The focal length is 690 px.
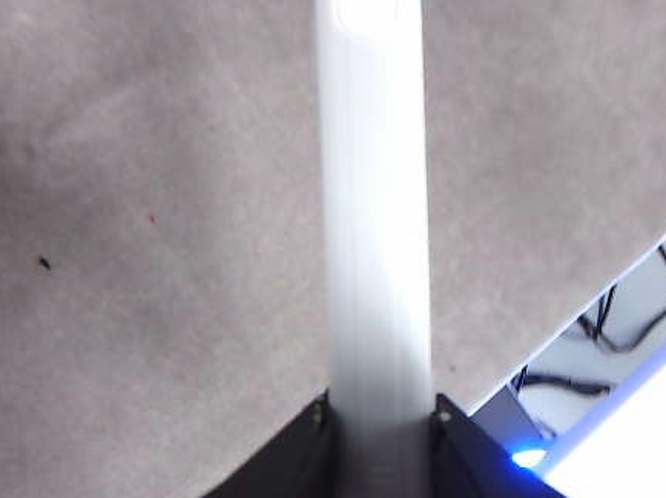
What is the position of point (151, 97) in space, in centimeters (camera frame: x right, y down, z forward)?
(-7.6, -6.4, 30.3)

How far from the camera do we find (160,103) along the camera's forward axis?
30.3cm

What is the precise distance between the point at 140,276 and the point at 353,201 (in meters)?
0.19

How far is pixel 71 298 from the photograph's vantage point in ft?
0.89

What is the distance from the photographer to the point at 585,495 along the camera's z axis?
1.003 feet

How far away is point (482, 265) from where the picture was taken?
32.4 centimetres

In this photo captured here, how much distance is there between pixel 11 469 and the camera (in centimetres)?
25.1

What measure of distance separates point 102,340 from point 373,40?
196 millimetres

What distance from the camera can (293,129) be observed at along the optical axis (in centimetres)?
31.7

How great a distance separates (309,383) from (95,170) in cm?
12.1

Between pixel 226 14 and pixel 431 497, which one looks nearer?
pixel 431 497

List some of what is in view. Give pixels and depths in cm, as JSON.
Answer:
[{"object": "cup brush handle", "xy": [373, 216], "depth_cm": 11.3}]

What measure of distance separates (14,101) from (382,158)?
0.22m

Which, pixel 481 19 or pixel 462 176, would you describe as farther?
pixel 481 19

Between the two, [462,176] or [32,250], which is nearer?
[32,250]

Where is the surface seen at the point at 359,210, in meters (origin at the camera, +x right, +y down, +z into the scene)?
(0.004, -0.006, 0.114)

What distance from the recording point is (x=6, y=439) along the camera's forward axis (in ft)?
0.83

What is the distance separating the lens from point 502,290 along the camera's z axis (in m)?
0.32
